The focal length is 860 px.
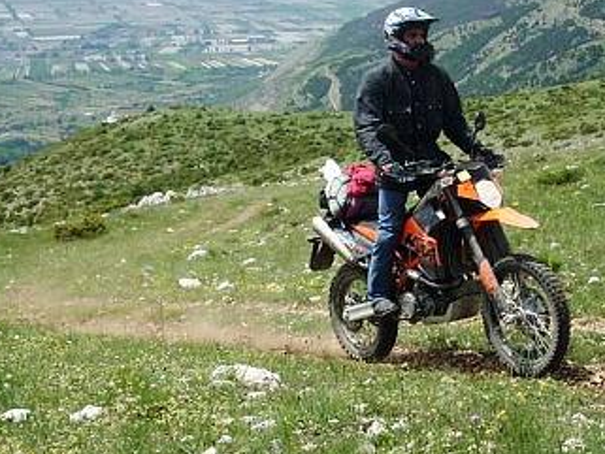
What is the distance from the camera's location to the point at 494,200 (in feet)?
36.3

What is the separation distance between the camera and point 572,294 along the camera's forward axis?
1614 centimetres

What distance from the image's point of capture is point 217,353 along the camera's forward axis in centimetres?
1440

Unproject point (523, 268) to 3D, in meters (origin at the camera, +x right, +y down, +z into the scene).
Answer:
(2.83, 0.53, 10.89)

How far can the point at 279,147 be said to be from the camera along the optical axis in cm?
6329

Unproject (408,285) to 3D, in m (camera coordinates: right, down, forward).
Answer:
(1.57, 0.86, 12.67)

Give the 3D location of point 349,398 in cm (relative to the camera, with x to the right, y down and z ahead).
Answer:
(56, 199, 1005)

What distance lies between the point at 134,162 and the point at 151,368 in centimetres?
5584

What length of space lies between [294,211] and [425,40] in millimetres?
23210

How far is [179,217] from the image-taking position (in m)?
40.3

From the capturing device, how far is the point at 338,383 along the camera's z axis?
37.1 ft

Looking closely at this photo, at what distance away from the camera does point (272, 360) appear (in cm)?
1354

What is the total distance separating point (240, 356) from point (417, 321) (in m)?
3.06

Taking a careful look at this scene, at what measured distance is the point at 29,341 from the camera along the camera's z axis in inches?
654

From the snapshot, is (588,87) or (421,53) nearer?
(421,53)

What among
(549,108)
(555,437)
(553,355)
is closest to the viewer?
(555,437)

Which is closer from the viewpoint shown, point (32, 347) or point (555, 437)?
point (555, 437)

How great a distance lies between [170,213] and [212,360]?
28643 millimetres

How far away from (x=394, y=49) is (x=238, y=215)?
26.2 m

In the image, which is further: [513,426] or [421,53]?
[421,53]

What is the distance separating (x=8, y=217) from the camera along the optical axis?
190 feet

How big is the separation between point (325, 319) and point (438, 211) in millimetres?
6803

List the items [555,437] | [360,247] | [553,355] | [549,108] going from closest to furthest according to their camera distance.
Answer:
[555,437] → [553,355] → [360,247] → [549,108]
